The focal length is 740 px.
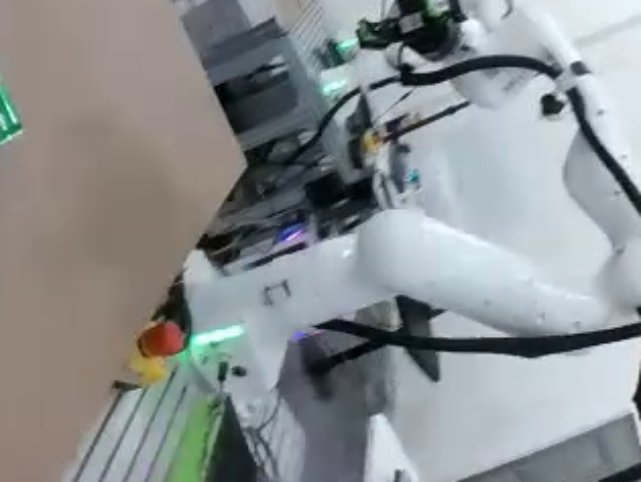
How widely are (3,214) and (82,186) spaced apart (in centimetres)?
13.4

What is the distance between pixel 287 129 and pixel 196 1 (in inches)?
23.17

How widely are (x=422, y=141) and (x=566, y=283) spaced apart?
263.9cm

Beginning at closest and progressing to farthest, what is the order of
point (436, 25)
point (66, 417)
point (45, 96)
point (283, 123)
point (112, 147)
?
point (66, 417), point (45, 96), point (112, 147), point (436, 25), point (283, 123)

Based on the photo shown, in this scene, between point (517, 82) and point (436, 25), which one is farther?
point (517, 82)

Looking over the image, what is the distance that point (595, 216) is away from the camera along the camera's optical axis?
957 millimetres

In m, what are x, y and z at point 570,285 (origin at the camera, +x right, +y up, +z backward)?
(0.319, -0.061, -0.907)

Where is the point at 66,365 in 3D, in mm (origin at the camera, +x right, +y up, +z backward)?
(-209, -103, -578)

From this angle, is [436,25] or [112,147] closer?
[112,147]

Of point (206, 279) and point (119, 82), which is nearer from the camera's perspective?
point (119, 82)

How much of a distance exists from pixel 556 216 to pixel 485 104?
10.130ft

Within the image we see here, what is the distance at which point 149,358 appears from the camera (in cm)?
84.5

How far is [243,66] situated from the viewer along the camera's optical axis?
2.708 meters

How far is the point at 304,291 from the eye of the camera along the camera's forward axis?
1016 mm

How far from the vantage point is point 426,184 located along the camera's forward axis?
3.096 meters

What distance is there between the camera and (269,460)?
113.0 cm

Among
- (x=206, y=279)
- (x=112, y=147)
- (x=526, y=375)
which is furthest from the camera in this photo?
(x=526, y=375)

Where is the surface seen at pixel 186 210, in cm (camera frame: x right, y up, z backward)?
(-16.6, 3.6, -90.1)

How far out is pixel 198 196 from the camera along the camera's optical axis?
955 mm

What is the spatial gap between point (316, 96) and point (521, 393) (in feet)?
7.163

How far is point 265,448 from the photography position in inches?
44.70

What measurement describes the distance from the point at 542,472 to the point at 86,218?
2.734 ft

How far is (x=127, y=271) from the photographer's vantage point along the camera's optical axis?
2.378 ft
